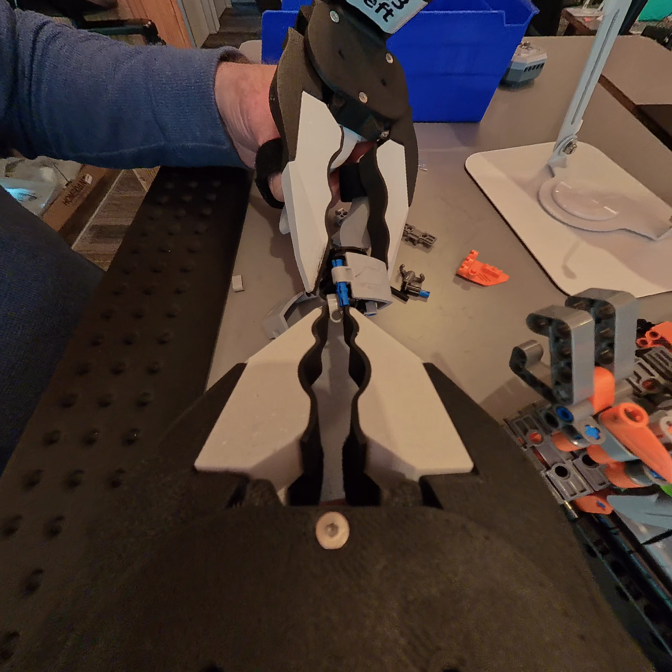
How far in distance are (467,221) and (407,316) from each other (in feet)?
0.44

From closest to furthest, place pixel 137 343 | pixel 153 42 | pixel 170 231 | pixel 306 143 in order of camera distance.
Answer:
pixel 306 143 < pixel 137 343 < pixel 170 231 < pixel 153 42

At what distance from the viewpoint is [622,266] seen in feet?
0.81

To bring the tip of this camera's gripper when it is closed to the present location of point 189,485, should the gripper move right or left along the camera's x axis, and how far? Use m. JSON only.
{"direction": "left", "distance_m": 0.032}

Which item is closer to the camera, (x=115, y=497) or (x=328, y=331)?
(x=115, y=497)

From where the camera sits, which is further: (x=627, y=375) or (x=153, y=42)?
(x=153, y=42)

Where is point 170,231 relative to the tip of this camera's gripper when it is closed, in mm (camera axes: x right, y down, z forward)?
(-146, -77, 96)

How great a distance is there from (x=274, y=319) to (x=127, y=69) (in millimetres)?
237

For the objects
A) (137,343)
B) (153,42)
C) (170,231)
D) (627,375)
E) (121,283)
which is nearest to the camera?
(627,375)

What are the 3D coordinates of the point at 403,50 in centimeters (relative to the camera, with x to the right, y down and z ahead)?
(7.4, -31.4, 31.0)

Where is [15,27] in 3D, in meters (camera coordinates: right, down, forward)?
(-0.244, -0.235, 0.215)

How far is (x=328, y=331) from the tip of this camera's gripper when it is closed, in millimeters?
72

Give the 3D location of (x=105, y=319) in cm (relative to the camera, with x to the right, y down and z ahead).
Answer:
(-16.7, -1.2, 20.4)

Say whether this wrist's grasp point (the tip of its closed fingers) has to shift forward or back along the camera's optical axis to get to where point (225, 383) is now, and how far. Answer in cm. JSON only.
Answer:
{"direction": "back", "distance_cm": 6.7}

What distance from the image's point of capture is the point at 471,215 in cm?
28.8

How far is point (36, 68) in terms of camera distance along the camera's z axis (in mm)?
222

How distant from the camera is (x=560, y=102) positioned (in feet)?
1.32

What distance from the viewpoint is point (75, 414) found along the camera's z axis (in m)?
0.17

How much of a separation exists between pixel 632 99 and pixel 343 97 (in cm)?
53.2

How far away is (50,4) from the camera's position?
0.37m

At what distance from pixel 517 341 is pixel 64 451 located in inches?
12.02

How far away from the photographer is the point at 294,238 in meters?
0.15

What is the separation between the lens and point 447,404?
79 millimetres

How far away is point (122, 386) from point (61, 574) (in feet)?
0.30

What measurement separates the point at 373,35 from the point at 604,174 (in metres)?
0.31

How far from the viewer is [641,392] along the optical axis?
4.69 inches

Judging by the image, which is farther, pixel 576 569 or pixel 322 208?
pixel 322 208
